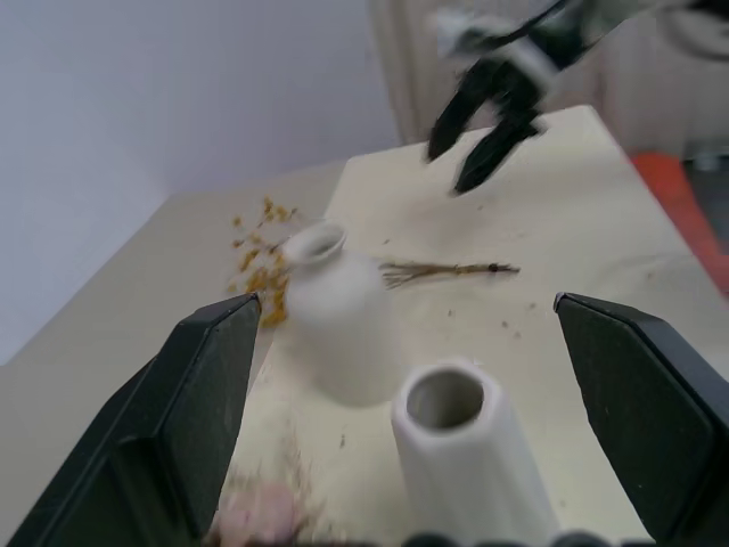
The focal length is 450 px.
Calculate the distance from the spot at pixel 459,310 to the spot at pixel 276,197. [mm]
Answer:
459 mm
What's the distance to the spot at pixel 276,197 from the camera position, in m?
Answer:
0.778 m
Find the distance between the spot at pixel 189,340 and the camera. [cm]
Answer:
7.4 cm
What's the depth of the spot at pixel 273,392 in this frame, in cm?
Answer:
41.8 cm
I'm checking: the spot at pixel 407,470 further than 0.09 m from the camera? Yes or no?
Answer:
Yes
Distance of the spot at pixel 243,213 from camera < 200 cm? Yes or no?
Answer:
Yes
